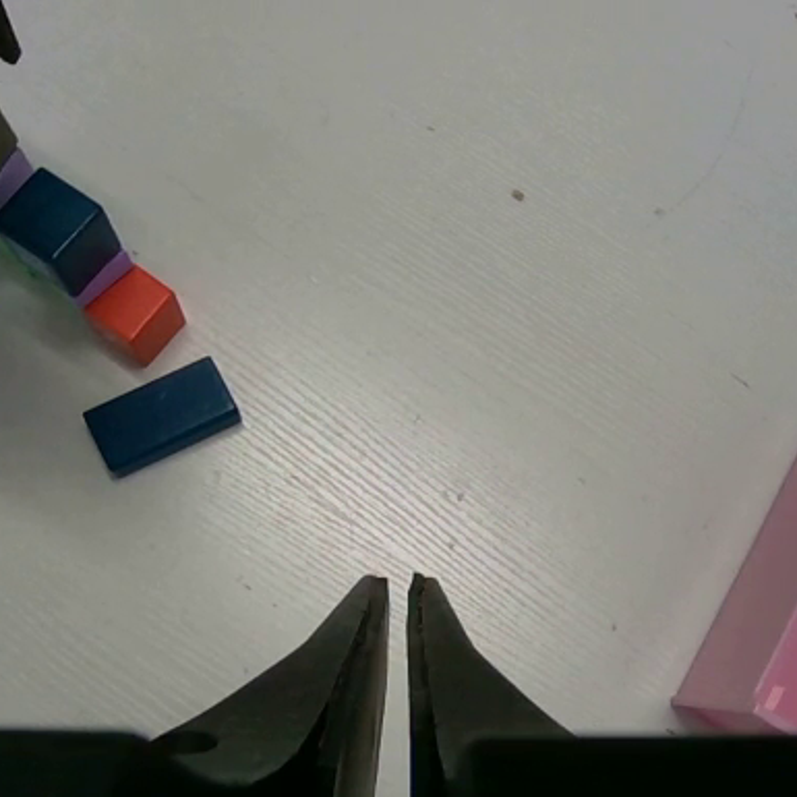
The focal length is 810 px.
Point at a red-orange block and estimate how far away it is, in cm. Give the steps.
Position in the image: (135, 313)
Endpoints: (111, 288), (166, 343)
Span in pixels = √((166 − 111)² + (343 − 288)²) = 78 px
True span ≈ 3.3 cm
Depth = focal length × true span / span in pixels = 810 × 3.3 / 78 = 34.3 cm
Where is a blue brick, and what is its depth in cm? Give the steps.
Position in the image: (187, 406)
Endpoints: (98, 446), (227, 388)
Span in pixels = √((227 − 98)² + (446 − 388)²) = 141 px
True span ≈ 5.9 cm
Depth = focal length × true span / span in pixels = 810 × 5.9 / 141 = 33.9 cm
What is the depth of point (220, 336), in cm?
37.2
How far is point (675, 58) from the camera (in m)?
0.434
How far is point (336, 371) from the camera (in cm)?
37.5
